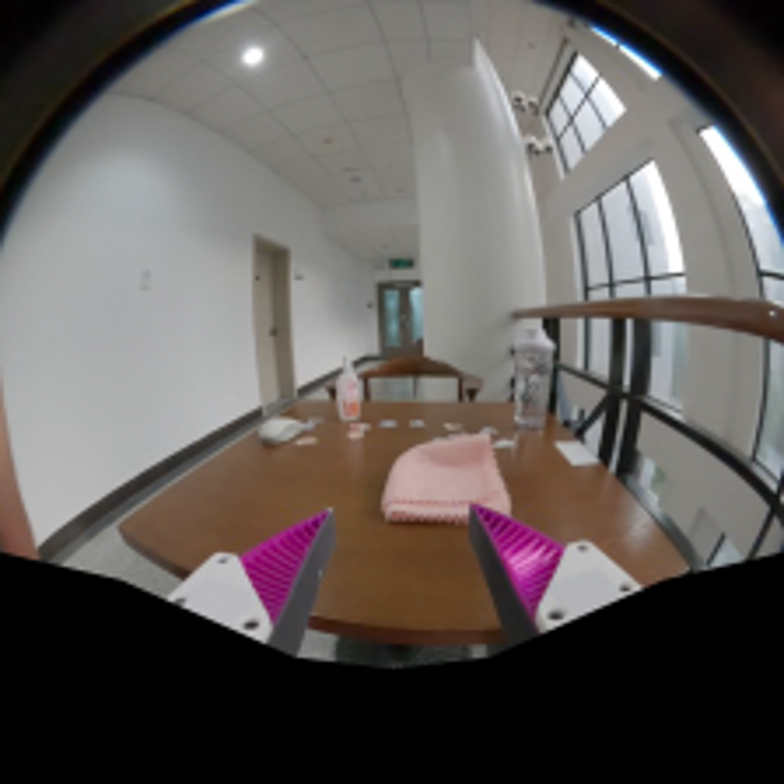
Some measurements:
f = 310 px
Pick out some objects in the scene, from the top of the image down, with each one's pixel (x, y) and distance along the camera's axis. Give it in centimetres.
- clear plastic bottle: [533, 355]; 54.2 cm
- clear plastic bottle: [348, 386]; 67.2 cm
- wooden chair: [470, 386]; 106.7 cm
- white computer mouse: [281, 428]; 56.5 cm
- white paper card: [575, 453]; 45.7 cm
- pink towel: [439, 481]; 38.5 cm

